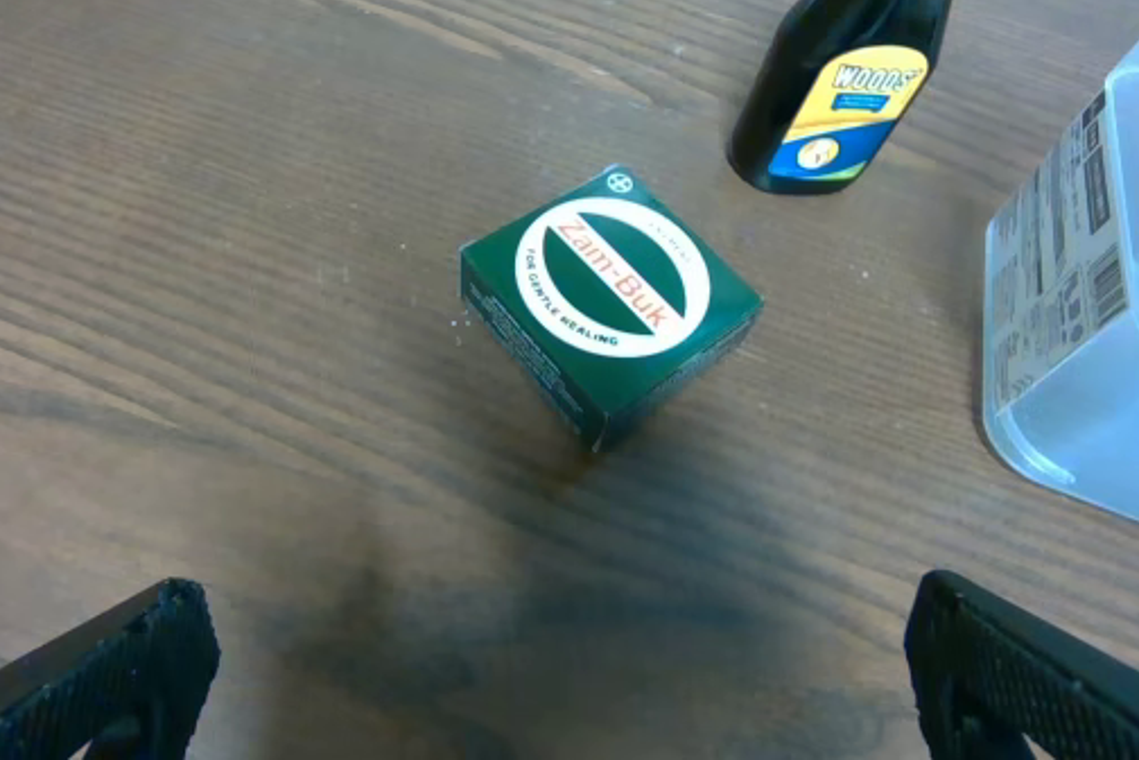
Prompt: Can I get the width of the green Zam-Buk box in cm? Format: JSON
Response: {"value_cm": 6.4}

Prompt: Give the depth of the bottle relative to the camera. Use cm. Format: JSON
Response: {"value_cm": 22.2}

